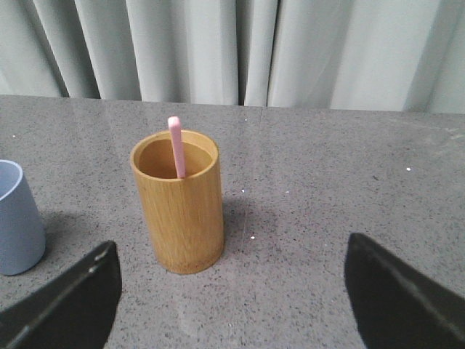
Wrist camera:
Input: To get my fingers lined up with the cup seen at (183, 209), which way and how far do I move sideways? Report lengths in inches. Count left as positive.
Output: 1.8
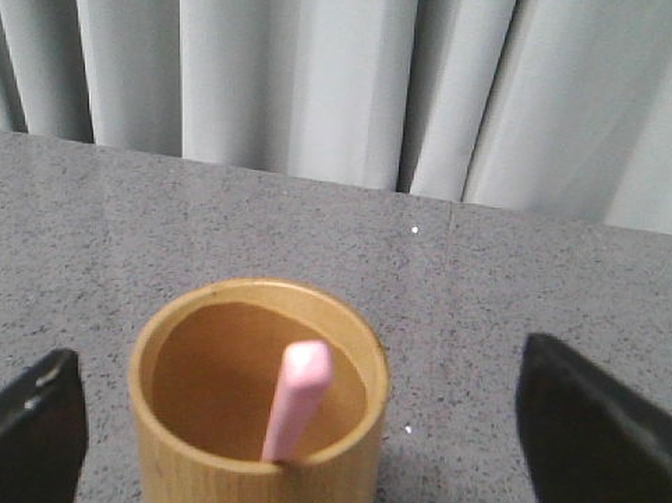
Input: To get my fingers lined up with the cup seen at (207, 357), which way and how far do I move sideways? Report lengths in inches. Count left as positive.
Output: 1.5
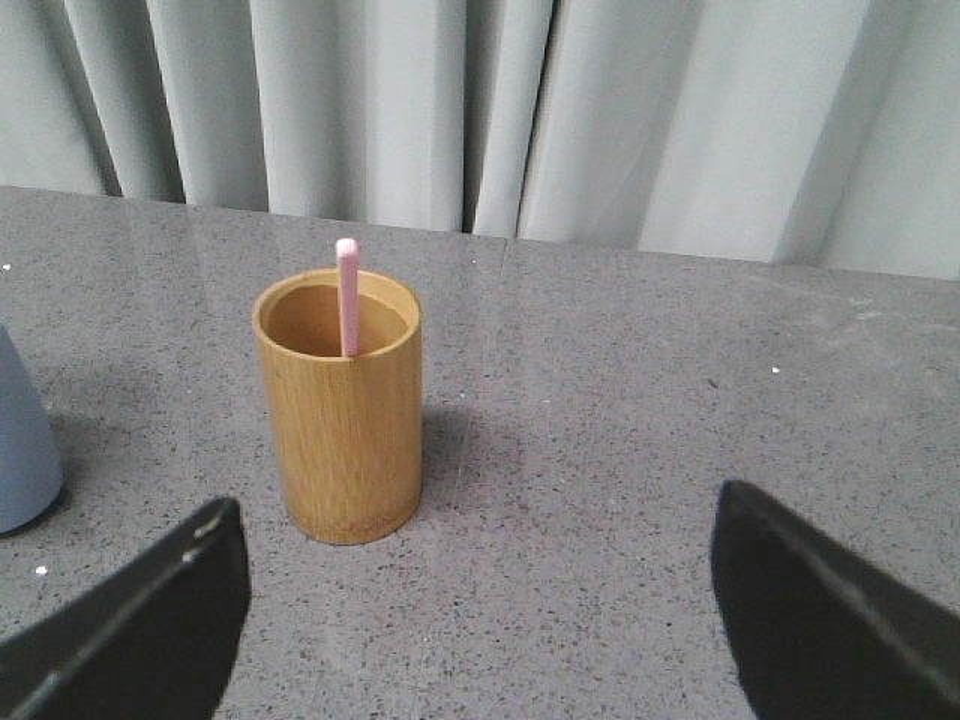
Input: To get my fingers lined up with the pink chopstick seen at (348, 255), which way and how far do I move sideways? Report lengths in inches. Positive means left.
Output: 1.9
